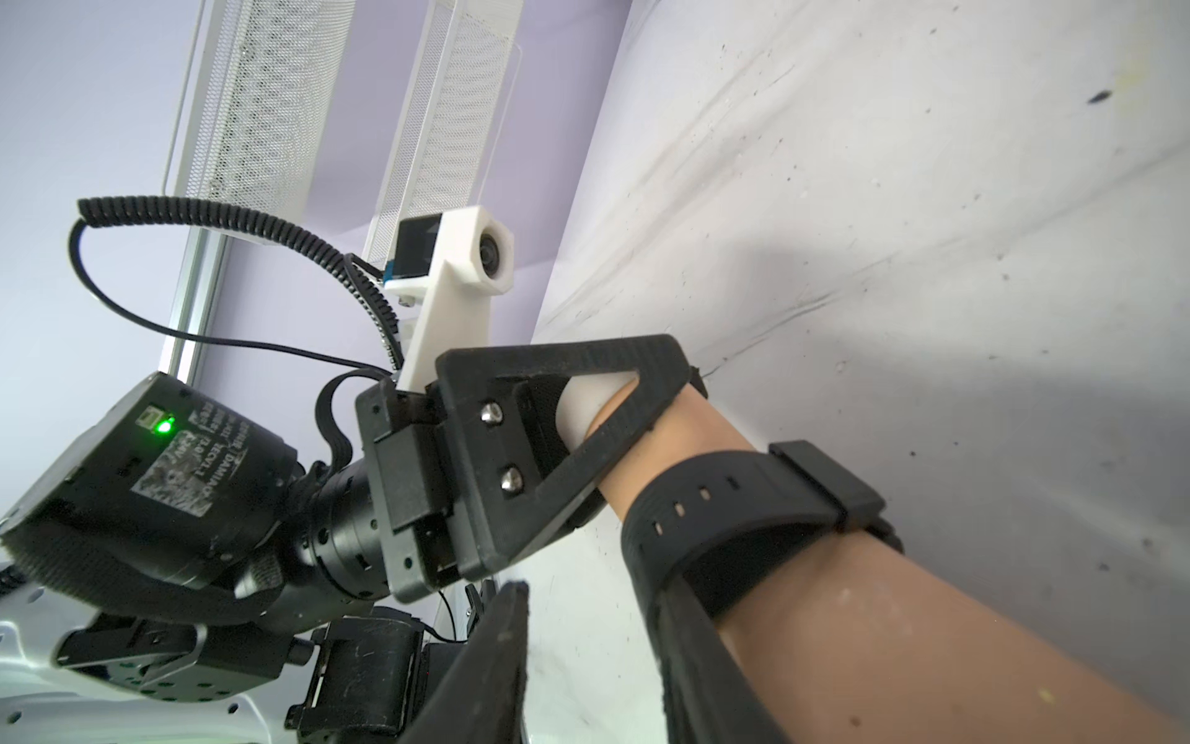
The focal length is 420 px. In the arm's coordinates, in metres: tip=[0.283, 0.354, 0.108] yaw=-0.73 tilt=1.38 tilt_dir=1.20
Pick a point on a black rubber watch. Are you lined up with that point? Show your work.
Black rubber watch: pixel (741, 490)
Going straight down, the gripper lands at: (855, 641)
Gap right in the image ≈ 0.030 m (measured parallel to the ground, though from here the point appears left of the landing spot)
Gap up in the image ≈ 0.017 m
Image right, in the arm's axes = (cos(yaw), sin(yaw)) = (cos(-0.73), sin(-0.73)) = (0.745, -0.667)
Image up, in the arm's axes = (-sin(yaw), cos(yaw)) = (0.667, 0.745)
Move = gap right · image right + gap up · image up = 0.030 · (0.745, -0.667) + 0.017 · (0.667, 0.745) = (0.034, -0.007) m
New position = tip + move = (0.283, 0.354) + (0.034, -0.007) = (0.317, 0.347) m
Distance to move = √(0.034² + (-0.007)²) = 0.035 m
Lined up (within 0.02 m)? 0.035 ≥ 0.02, so no
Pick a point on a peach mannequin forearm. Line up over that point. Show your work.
Peach mannequin forearm: pixel (933, 643)
Going straight down, the gripper lands at: (855, 641)
Gap right in the image ≈ 0.044 m
Gap up in the image ≈ -0.010 m
Image right, in the arm's axes = (cos(yaw), sin(yaw)) = (cos(-0.73), sin(-0.73)) = (0.745, -0.667)
Image up, in the arm's axes = (-sin(yaw), cos(yaw)) = (0.667, 0.745)
Move = gap right · image right + gap up · image up = 0.044 · (0.745, -0.667) + (-0.010) · (0.667, 0.745) = (0.026, -0.037) m
New position = tip + move = (0.283, 0.354) + (0.026, -0.037) = (0.309, 0.317) m
Distance to move = √(0.026² + (-0.037)²) = 0.045 m
Lined up to begin with (within 0.02 m)? 0.045 ≥ 0.02, so no
